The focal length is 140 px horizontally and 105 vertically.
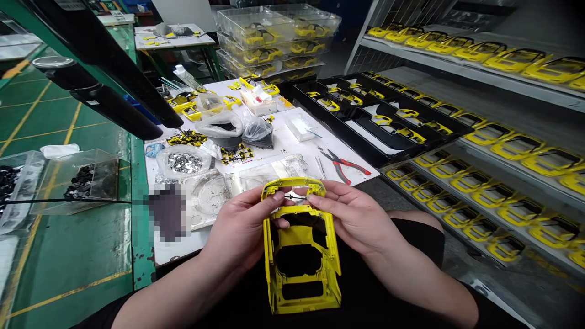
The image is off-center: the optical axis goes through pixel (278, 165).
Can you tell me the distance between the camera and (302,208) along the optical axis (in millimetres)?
219

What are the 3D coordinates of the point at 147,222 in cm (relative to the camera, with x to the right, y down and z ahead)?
(-30.6, 17.6, 33.6)

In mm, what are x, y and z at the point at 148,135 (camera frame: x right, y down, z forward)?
(-460, -143, 509)

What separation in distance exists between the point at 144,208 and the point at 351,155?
588mm

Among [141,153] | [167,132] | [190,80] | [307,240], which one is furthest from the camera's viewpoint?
[190,80]

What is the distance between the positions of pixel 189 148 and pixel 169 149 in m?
0.080

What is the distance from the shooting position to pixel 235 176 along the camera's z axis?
0.400m

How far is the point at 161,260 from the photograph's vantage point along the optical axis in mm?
299

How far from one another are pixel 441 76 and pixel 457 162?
780 millimetres

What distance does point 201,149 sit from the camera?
16.33 inches

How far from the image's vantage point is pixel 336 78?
73.0 centimetres

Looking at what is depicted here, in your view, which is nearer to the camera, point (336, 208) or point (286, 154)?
point (336, 208)

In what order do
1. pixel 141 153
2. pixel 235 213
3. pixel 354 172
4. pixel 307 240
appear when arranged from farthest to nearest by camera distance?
pixel 141 153 > pixel 354 172 > pixel 307 240 > pixel 235 213

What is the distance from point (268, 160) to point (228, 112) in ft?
0.735

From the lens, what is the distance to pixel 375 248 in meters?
0.192

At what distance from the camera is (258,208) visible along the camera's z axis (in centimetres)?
19.3

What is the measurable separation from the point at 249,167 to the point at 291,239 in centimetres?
26.0

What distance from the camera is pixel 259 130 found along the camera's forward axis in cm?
40.3

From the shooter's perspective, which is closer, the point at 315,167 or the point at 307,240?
the point at 307,240

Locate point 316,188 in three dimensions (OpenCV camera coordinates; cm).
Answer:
(5.6, 4.4, 21.3)

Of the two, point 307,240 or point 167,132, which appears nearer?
point 307,240

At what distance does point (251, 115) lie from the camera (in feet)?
1.356

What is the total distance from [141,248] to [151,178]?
0.225m
